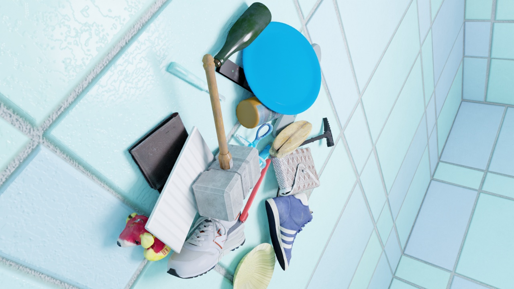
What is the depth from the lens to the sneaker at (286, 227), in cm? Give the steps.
Opposite edges: (274, 197), (286, 269)
Physical span across the view ≈ 21.0 cm
Span in the image = √((286 - 274)² + (269 - 197)²) = 73 px
Focal length ≈ 370 px
Depth = focal length × physical span / span in the image = 370 × 21.0 / 73 = 106.4 cm
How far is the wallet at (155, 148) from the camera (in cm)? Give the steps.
Opposite edges: (141, 172), (188, 134)
Physical span across the view ≈ 11.4 cm
Span in the image = √((188 - 141)² + (172 - 134)²) = 60 px
Depth = focal length × physical span / span in the image = 370 × 11.4 / 60 = 70.3 cm
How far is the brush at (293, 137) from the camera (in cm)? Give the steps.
Opposite edges: (272, 156), (307, 121)
Physical span across the view ≈ 13.0 cm
Span in the image = √((307 - 272)² + (156 - 121)²) = 49 px
Depth = focal length × physical span / span in the image = 370 × 13.0 / 49 = 98.2 cm
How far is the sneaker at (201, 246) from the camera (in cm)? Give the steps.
Opposite edges: (167, 272), (240, 214)
Physical span across the view ≈ 20.3 cm
Span in the image = √((240 - 167)² + (272 - 214)²) = 93 px
Depth = focal length × physical span / span in the image = 370 × 20.3 / 93 = 80.8 cm
